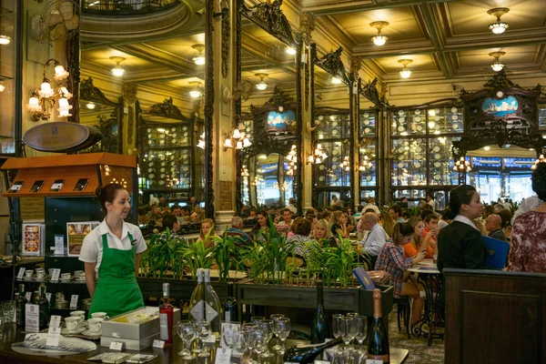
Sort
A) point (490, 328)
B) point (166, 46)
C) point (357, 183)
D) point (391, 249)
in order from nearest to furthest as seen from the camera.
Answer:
1. point (490, 328)
2. point (391, 249)
3. point (166, 46)
4. point (357, 183)

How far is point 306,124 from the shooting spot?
511 inches

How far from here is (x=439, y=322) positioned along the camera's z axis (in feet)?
21.7

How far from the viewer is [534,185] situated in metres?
3.80

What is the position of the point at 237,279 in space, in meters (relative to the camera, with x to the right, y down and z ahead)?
(-0.26, 0.73, 4.38)

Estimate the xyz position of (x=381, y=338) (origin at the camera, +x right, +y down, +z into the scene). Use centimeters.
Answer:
(42, 61, 229)

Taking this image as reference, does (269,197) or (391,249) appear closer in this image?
(391,249)

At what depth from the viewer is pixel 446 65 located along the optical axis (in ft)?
59.4

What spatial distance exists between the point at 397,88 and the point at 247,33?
11.5 metres

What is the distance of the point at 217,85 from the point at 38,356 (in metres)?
6.80

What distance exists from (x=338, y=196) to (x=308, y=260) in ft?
41.5

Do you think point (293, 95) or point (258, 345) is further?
point (293, 95)

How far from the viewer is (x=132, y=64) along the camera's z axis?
7219 millimetres

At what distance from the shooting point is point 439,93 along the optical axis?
1983cm

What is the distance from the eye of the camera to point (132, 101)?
700 cm

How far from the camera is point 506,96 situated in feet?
60.2

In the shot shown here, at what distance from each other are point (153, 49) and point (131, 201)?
379cm

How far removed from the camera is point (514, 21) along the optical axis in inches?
565

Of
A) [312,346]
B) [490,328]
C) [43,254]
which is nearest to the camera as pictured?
[312,346]

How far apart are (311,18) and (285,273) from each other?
972 centimetres

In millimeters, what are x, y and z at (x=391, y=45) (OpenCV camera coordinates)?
(3256, -3730, 16156)

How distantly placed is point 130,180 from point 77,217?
516 mm
